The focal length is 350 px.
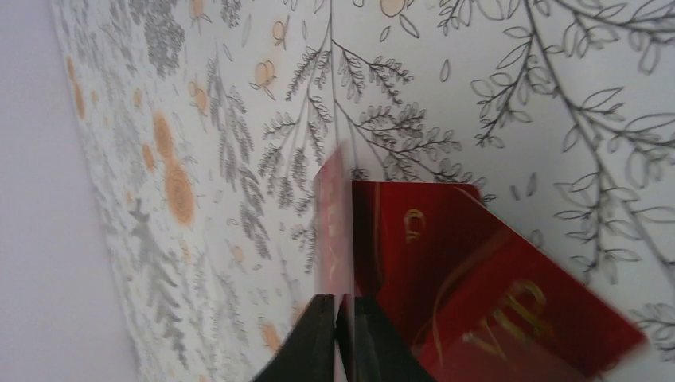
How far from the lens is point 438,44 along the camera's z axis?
0.308 ft

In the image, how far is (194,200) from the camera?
221 mm

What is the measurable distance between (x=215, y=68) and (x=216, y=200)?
0.073 m

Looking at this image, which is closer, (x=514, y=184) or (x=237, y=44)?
(x=514, y=184)

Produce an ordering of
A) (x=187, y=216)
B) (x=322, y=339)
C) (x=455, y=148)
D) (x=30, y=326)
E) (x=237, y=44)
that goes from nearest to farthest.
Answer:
(x=322, y=339) → (x=455, y=148) → (x=237, y=44) → (x=187, y=216) → (x=30, y=326)

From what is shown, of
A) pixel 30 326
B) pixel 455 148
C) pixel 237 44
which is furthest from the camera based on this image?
pixel 30 326

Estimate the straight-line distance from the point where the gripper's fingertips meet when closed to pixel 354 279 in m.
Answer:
0.028

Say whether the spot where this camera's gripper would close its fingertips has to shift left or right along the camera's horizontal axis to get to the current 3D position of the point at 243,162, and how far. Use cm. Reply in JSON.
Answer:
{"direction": "left", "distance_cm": 5.0}

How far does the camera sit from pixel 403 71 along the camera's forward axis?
4.03 inches

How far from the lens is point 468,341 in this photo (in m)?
0.099

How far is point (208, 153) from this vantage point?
0.196 m

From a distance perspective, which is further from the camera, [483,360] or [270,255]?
[270,255]

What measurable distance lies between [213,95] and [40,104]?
1.180 feet

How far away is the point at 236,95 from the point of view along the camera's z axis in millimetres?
166

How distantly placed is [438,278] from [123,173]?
1.049ft

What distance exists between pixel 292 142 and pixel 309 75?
0.028 m

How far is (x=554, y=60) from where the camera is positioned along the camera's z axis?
0.076 metres

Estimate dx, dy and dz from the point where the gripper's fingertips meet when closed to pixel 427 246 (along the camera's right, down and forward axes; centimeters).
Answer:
(2.5, -1.8, 0.8)

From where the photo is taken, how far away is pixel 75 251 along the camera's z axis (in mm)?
405

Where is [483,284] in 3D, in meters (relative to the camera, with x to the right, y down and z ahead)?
(0.040, 0.026, 0.094)

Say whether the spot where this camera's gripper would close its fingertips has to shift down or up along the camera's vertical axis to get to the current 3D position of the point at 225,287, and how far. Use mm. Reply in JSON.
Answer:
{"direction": "down", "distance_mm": 26}

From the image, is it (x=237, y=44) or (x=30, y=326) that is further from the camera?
(x=30, y=326)

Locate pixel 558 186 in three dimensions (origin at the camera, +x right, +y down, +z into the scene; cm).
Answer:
(5.1, -0.1, 8.0)

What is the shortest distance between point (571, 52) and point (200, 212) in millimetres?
204

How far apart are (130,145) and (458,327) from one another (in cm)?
29.9

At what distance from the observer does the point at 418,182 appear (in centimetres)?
10.4

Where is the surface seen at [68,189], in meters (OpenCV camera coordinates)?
(-0.323, -0.001, 0.408)
